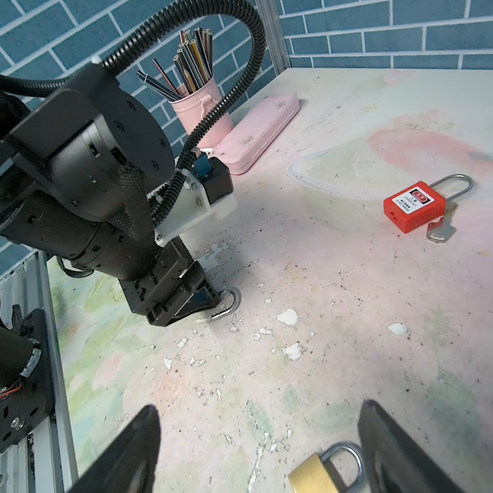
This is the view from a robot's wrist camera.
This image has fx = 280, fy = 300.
> Cutting a strip off one side of this photo to lose the key at 441,230 but keep the brass padlock at 310,478, which side should I cut, right or left?
right
> If you traced a finger across the picture starting from its left side, would it hit the key at 441,230 after the brass padlock at 310,478?
yes
> If the photo were rotated 180 degrees, which side would the red padlock at 417,206 end up on, right or left?
left
> For the brass padlock at 310,478 and the red padlock at 417,206 to be equally far from the camera by moving only the red padlock at 417,206, should the red padlock at 417,206 go toward the camera or away from the camera?
toward the camera
